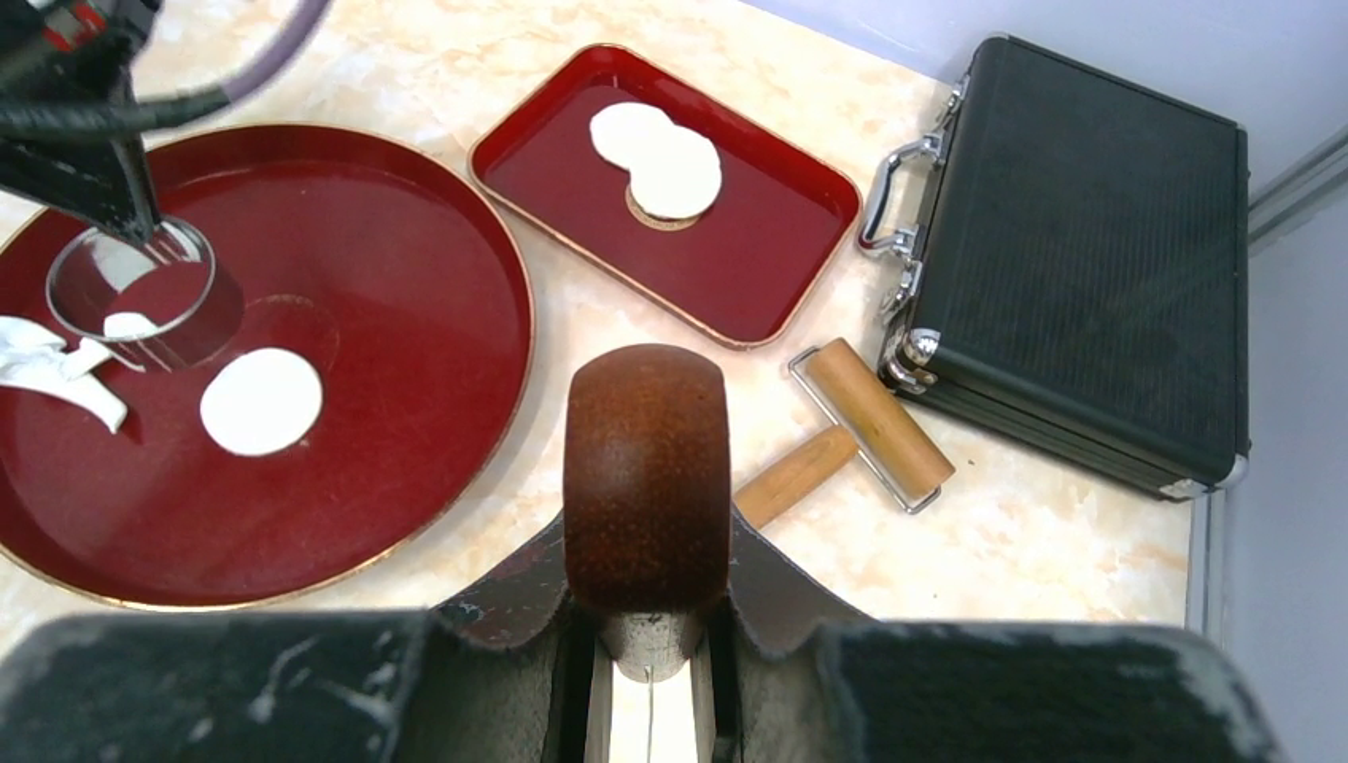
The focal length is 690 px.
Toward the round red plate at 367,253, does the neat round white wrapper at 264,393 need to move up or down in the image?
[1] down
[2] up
2
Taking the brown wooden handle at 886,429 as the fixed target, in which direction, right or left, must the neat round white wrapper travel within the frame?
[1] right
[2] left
1
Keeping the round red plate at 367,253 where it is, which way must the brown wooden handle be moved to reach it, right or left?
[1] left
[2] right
1
